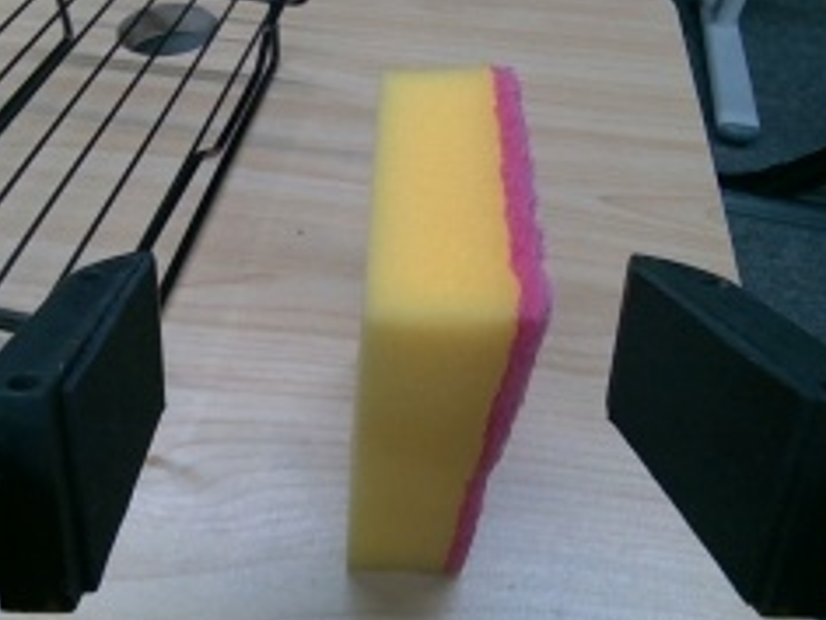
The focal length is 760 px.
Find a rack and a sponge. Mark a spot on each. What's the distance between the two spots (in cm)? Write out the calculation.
Rack: at (29, 162), depth ≈ 31.3 cm
Sponge: at (456, 310), depth ≈ 11.9 cm
Offset in the image plane ≈ 15.1 cm
Depth offset = 31.3 − 11.9 = 19.4 cm
Distance = √(offset in the image plane² + depth offset²) = √(15.1² + 19.4²) = 24.6 cm
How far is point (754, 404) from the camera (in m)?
0.075
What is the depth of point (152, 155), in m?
0.315
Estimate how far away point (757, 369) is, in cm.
7.5
